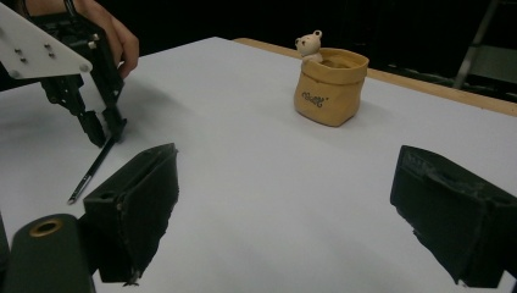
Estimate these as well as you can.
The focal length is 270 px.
**If a tool sweeps the pen at column 92, row 171 leftward in the camera image, does the pen at column 92, row 171 get closer to the pouch at column 329, row 86?
[A] yes [B] no**
[B]

**Which direction, right or left, in the image should the pouch at column 329, row 86 be carried to place it onto the pen at column 92, row 171?
[A] right [B] left**
[B]

